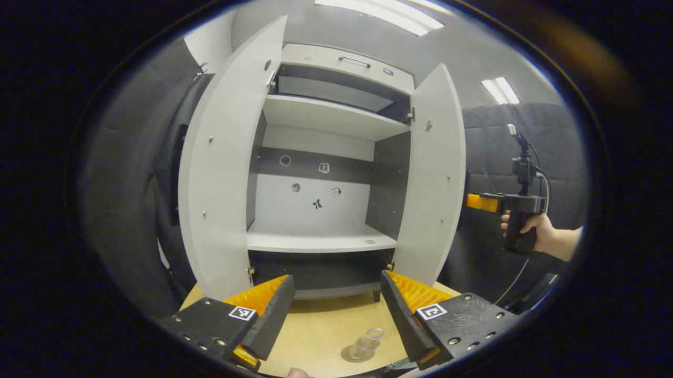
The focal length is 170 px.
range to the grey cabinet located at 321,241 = 52 cm
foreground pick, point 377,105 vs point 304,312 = Point 304,312
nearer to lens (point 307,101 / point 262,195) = Point 307,101
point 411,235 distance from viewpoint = 46 cm
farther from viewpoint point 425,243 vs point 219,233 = Point 425,243
